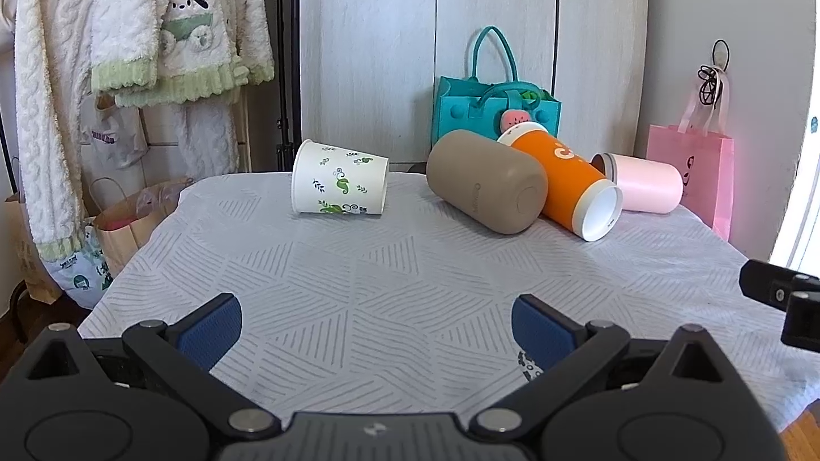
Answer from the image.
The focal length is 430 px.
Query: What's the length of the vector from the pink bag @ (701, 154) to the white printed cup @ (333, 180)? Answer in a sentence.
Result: The straight-line distance between the pink bag @ (701, 154) and the white printed cup @ (333, 180) is 92 centimetres.
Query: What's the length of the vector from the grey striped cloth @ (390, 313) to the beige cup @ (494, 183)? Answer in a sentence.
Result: The straight-line distance between the grey striped cloth @ (390, 313) and the beige cup @ (494, 183) is 15 centimetres.
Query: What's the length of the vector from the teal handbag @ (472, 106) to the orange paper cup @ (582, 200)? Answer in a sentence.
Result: The straight-line distance between the teal handbag @ (472, 106) and the orange paper cup @ (582, 200) is 58 centimetres.
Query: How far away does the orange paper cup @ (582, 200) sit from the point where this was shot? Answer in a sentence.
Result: Along the camera's viewing axis, the orange paper cup @ (582, 200) is 34 centimetres out.
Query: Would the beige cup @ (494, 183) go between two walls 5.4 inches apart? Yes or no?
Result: yes
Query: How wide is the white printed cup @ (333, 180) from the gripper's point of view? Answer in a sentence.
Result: The white printed cup @ (333, 180) is approximately 6 centimetres in width.
